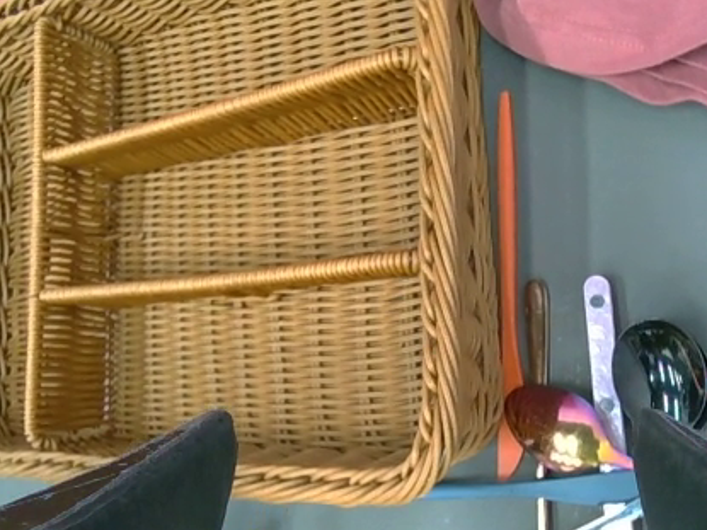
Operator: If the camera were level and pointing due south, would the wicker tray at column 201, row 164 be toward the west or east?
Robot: East
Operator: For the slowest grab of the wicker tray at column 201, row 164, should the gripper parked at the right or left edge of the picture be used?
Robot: Right
